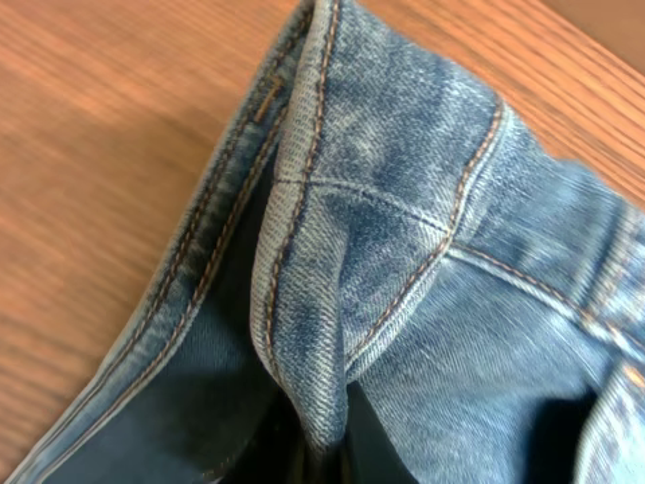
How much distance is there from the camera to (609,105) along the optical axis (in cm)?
22.7

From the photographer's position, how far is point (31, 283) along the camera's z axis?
18.0cm

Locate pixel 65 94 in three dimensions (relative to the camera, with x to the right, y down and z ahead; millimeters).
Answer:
(-112, -64, 189)

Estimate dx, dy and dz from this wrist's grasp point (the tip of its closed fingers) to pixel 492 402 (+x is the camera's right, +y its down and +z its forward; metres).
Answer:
(0.075, 0.036, 0.094)

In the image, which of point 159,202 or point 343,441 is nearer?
point 343,441

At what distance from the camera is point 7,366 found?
17.6cm

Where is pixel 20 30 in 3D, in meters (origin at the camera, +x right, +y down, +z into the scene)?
(-0.132, -0.092, 0.189)

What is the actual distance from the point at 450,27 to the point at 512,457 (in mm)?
205

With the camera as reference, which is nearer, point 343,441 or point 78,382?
point 343,441

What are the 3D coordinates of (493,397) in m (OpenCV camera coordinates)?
(0.075, 0.068, 0.190)

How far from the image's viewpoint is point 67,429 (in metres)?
0.17

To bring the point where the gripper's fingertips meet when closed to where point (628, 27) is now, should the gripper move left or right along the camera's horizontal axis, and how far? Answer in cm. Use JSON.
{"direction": "right", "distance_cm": 15.2}

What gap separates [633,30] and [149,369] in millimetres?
273

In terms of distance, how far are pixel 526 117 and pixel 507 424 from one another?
14.7 cm

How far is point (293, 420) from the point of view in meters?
0.07

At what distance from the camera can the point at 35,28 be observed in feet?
0.62

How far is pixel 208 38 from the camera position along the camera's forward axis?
7.87 inches

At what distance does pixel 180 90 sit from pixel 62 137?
5.4 centimetres

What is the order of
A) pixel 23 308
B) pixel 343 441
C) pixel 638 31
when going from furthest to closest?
1. pixel 638 31
2. pixel 23 308
3. pixel 343 441

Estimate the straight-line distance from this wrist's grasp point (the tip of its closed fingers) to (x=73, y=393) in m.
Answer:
0.14

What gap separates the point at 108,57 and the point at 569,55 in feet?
0.74

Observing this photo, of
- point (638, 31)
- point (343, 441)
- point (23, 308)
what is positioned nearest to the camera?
point (343, 441)

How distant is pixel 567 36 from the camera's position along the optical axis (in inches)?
8.91

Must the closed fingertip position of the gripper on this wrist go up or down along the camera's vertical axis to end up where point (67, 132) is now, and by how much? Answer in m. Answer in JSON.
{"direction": "up", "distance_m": 0.081}

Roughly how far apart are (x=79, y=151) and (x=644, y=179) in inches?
10.84

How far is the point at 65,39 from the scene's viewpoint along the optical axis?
19.1 centimetres

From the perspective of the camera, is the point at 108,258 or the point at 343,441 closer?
the point at 343,441
